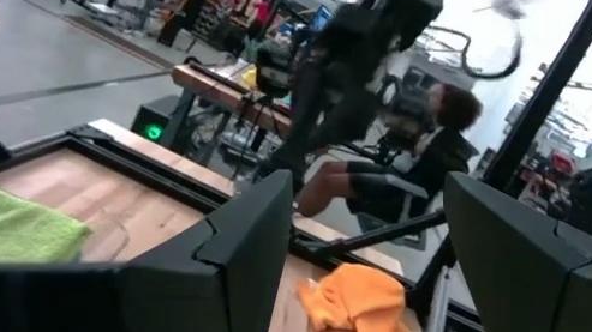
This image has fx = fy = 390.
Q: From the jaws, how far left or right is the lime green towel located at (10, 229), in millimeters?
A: 335 millimeters to the left
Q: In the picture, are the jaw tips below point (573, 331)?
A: no
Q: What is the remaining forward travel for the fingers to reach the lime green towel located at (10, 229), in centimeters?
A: 22.2 centimeters
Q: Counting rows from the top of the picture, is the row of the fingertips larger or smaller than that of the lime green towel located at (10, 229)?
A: smaller
